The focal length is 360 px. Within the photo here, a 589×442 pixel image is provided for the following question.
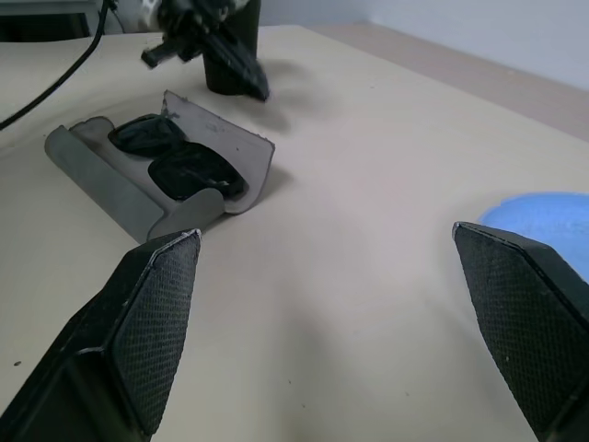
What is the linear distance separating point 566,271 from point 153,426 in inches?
3.27

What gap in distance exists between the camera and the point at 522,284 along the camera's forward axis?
0.234ft

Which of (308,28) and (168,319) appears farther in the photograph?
(308,28)

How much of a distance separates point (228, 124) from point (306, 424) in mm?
210

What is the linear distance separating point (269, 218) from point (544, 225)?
18.8cm

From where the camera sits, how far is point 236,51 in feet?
1.050

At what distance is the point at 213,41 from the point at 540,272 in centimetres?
31.0

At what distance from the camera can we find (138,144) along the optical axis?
29.6 centimetres

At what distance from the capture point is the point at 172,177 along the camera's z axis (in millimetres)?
259

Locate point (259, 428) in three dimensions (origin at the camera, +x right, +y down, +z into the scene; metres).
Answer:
(-0.012, 0.083, 0.144)

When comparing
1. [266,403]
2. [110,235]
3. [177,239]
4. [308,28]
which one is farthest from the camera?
[308,28]

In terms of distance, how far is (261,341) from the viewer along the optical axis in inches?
6.99

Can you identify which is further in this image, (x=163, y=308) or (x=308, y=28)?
(x=308, y=28)

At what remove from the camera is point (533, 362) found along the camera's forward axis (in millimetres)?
68

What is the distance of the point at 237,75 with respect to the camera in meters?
0.323

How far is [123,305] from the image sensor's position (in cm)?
6.2

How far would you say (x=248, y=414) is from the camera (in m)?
0.148

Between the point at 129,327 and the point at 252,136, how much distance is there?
0.218m

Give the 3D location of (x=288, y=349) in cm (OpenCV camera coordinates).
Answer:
(-0.1, 6.2, 17.5)

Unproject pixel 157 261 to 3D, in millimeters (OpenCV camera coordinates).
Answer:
(-26, 8, 73)

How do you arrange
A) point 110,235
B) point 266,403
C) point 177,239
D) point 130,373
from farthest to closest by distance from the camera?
point 110,235, point 266,403, point 177,239, point 130,373

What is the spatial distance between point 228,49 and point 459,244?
0.285 meters

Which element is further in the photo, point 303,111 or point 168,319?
point 303,111
